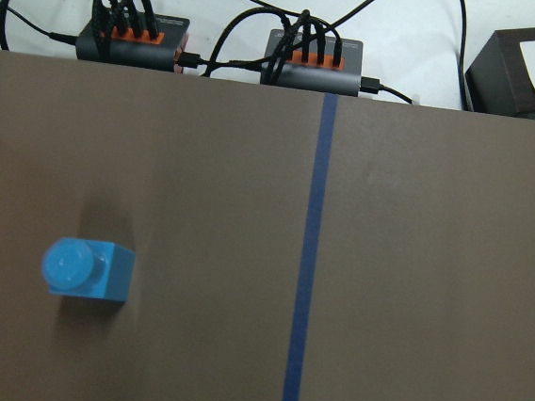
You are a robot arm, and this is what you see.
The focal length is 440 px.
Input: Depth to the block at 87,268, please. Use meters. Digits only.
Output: 0.227
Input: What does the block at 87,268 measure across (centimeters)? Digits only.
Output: 3.0
